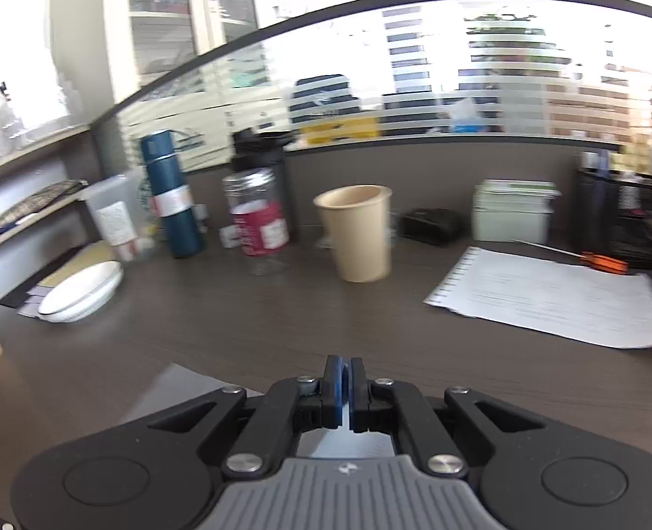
Q1. Is it the surface at (340, 26) or the paper cup seen at (358, 231) that's closer to the camera? Tell me briefly.
A1. That would be the paper cup seen at (358, 231).

Q2. Would you say the surface at (116, 515) or the blue flask seen at (169, 196) is farther from the camera? Tell me briefly.
A2. It's the blue flask seen at (169, 196).

Q3. Camera distance of the surface at (78, 201)? Tell me briefly.
A3. About 92.5 cm.

